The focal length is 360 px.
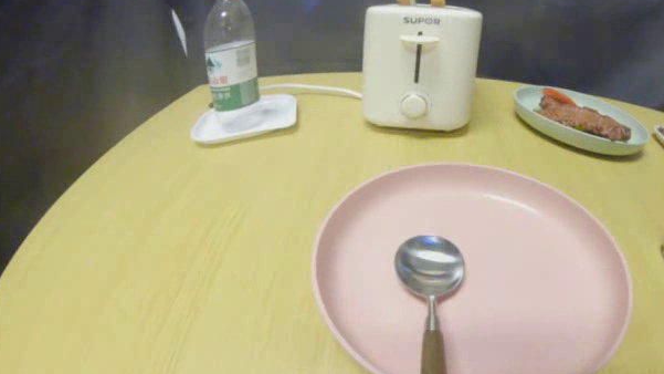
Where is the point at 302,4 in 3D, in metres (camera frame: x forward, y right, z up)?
(0.727, -0.104, 0.475)

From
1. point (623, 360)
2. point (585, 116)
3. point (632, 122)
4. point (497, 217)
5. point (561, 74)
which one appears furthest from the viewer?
point (561, 74)

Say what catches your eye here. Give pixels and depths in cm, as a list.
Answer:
- pink plate (523, 289): 19.5 cm
- spoon (431, 311): 17.9 cm

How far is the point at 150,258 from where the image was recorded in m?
0.27

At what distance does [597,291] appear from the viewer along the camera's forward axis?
0.579 ft

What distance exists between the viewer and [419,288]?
199 mm

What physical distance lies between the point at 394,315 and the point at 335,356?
4.4 cm

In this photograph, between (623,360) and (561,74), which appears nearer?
(623,360)

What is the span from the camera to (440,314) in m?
0.19

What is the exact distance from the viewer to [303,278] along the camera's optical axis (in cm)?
23.6

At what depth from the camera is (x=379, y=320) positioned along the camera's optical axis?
0.19m

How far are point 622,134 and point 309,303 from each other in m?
0.41

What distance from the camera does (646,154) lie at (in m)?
0.37

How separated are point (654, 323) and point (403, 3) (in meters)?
0.45

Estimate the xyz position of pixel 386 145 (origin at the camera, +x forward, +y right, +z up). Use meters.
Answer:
(0.390, 0.057, 0.052)

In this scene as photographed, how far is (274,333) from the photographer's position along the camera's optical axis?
0.20m

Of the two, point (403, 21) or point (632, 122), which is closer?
point (403, 21)

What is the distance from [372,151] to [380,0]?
1.726ft
